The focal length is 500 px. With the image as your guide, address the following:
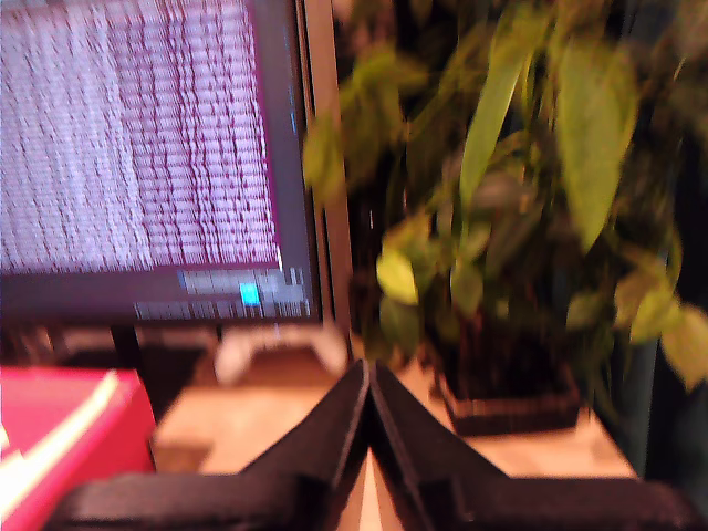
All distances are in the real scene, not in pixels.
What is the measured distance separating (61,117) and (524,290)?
0.44 metres

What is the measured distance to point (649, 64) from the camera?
1.255 ft

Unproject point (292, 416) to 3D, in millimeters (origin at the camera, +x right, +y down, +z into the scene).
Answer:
(-72, 159, 531)

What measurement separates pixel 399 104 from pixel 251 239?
0.18m

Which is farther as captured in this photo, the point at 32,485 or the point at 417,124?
the point at 417,124

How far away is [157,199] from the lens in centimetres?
45.5

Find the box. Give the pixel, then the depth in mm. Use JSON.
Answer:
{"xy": [65, 443], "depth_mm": 356}

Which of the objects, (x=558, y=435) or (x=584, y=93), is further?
(x=558, y=435)

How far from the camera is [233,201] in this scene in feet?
1.47

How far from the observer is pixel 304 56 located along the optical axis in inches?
16.58

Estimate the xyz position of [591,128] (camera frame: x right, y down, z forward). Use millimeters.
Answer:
(97, -58, 213)

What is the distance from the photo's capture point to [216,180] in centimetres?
44.4

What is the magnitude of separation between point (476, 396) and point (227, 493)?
481 millimetres

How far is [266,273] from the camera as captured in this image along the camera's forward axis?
465mm

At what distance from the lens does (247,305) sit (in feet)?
1.57

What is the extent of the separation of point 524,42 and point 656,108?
10.10 inches

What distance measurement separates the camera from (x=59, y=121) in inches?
17.51

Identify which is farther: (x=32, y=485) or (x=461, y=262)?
(x=461, y=262)
